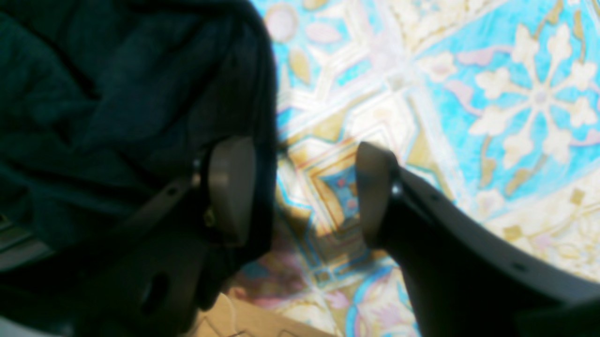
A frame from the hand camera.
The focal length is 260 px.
How far would I have to move to get from the spot at [566, 252] to the spot at [501, 37] in a straight line in inches? ~4.4 inches.
From where this photo was taken, how far away is the spot at [78, 109] in inches? ~4.8 inches.
please estimate depth for the spot at [296, 207]
Report lengths in inches. ~5.5 inches.
Where along the depth axis is the spot at [501, 37], counting from the camera in inches? ~4.4 inches.
The spot at [44, 86] is how far from the camera in inches? ~4.8 inches.
Could you estimate how far the spot at [576, 202] is from the camera in inches? ~4.8 inches.
